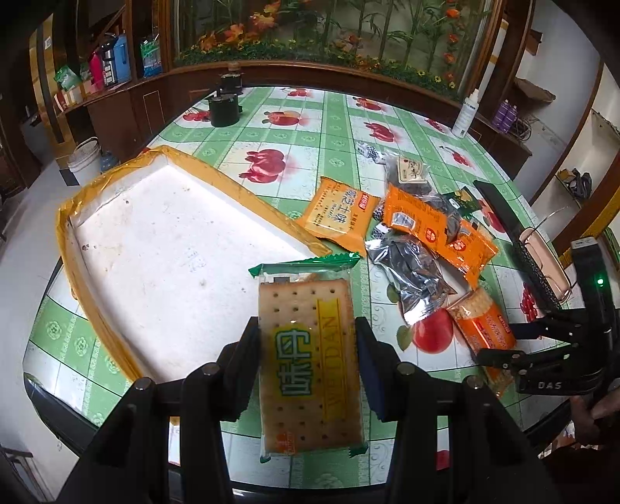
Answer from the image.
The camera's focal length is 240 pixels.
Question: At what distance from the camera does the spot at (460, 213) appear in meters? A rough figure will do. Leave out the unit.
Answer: 0.30

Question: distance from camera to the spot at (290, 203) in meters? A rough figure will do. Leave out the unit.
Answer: 0.27

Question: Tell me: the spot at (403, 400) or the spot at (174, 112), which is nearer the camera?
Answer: spot at (403, 400)

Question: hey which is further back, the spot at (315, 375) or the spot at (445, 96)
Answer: spot at (445, 96)

